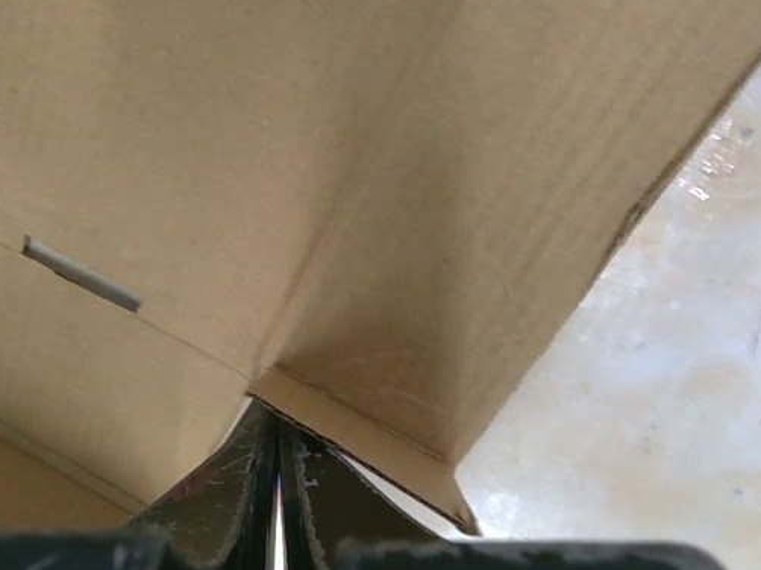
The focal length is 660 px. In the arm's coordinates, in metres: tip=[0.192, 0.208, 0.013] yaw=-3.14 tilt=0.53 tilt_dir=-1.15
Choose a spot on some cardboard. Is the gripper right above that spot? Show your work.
Cardboard: pixel (331, 149)
Going straight down, the gripper lands at: (281, 400)
Offset right in the picture: about 0.011 m
Offset up in the picture: about 0.058 m
Picture right, in the arm's axes = (cos(yaw), sin(yaw)) = (cos(-3.14), sin(-3.14)) = (-1.000, -0.002)
Picture up, in the arm's axes = (-sin(yaw), cos(yaw)) = (0.002, -1.000)
Move = offset right * picture right + offset up * picture up = 0.011 * (-1.000, -0.002) + 0.058 * (0.002, -1.000) = (-0.011, -0.058) m
New position = tip + move = (0.192, 0.208) + (-0.011, -0.058) = (0.181, 0.150) m
Length of the move = sqrt((-0.011)^2 + (-0.058)^2) = 0.059 m
Lined up (within 0.02 m)? 0.059 >= 0.02, so no
